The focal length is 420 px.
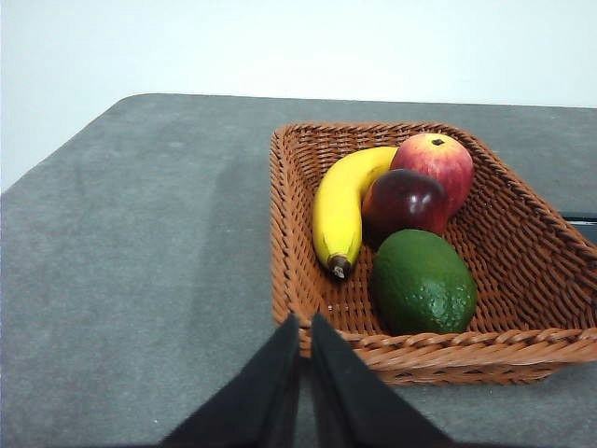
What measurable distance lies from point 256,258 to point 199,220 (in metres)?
0.078

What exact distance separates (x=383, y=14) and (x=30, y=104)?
0.579 metres

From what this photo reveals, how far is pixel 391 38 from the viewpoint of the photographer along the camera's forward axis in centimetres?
65.7

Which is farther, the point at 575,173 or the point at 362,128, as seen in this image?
the point at 575,173

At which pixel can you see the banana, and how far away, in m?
(340, 206), 0.313 m

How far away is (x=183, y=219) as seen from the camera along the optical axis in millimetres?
383

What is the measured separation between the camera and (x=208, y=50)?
2.179ft

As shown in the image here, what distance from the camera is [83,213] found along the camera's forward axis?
1.267 ft

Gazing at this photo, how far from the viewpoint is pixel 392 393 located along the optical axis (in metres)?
0.080

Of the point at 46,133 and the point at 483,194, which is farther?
the point at 46,133

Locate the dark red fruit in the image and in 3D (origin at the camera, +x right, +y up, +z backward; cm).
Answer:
(406,201), at (7.0, 1.6, -29.6)

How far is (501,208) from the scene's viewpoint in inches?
13.00

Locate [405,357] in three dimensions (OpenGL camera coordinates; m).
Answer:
(0.044, -0.059, -0.187)

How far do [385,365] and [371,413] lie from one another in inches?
4.67

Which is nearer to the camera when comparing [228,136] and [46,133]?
[228,136]

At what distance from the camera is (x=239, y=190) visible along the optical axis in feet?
1.415

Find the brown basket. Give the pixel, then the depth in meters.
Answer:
(308,279), 0.262 meters

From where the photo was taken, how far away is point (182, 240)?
0.356m

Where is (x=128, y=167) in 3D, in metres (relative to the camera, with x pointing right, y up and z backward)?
(-0.195, 0.063, -0.468)

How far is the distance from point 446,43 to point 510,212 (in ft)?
1.451
